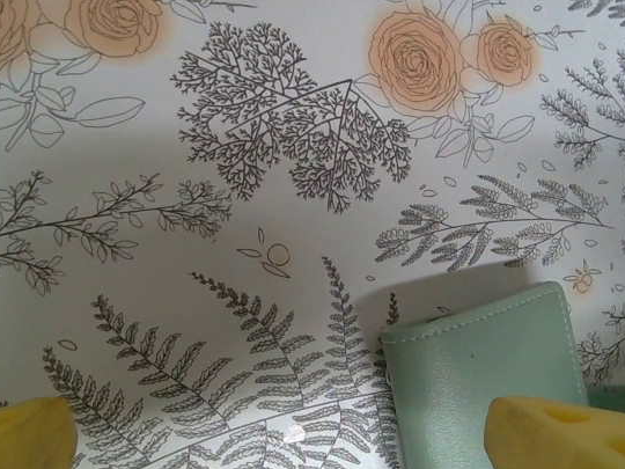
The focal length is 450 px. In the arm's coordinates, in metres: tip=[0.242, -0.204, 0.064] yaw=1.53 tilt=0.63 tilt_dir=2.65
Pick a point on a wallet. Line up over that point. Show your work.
Wallet: pixel (509, 346)
Spot straight below the gripper: (247, 375)
Error right in the image: about 0.085 m
Error up in the image: about 0.007 m
Image right, in the arm's axes = (cos(yaw), sin(yaw)) = (cos(1.53), sin(1.53)) = (0.041, 0.999)
Image up, in the arm's axes = (-sin(yaw), cos(yaw)) = (-0.999, 0.041)
Move = error right * image right + error up * image up = 0.085 * (0.041, 0.999) + 0.007 * (-0.999, 0.041) = (-0.004, 0.085) m
Goal = tip + move = (0.242, -0.204) + (-0.004, 0.085) = (0.238, -0.119) m
Distance to move = sqrt((-0.004)^2 + 0.085^2) = 0.085 m
Lined up before the move (within 0.02 m)? 0.085 >= 0.02, so no
